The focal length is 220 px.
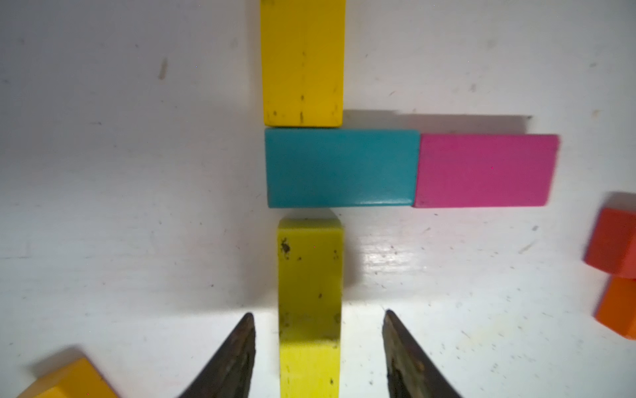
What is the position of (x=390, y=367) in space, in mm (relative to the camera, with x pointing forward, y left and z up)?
(85, -28, -61)

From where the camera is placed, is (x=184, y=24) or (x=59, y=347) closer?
(x=184, y=24)

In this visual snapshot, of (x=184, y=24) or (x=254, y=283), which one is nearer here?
(x=184, y=24)

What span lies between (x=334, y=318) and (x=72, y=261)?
0.121 metres

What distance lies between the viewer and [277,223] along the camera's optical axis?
10.4 cm

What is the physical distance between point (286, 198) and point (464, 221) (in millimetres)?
85

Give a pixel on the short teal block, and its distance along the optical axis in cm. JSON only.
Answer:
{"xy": [341, 168], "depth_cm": 8.6}

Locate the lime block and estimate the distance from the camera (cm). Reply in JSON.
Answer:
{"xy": [309, 268], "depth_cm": 9.4}

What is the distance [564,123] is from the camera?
10.0cm

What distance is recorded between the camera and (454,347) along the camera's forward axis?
12.2 cm

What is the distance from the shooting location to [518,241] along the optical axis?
4.30 inches

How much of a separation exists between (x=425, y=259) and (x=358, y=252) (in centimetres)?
3.3

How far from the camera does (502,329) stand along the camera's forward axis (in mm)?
120

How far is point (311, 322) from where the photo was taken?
0.323ft

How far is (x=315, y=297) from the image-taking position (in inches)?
3.78

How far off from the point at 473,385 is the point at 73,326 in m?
0.214

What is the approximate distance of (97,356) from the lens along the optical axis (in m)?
0.112

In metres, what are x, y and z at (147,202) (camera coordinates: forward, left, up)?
(0.098, 0.075, -0.003)
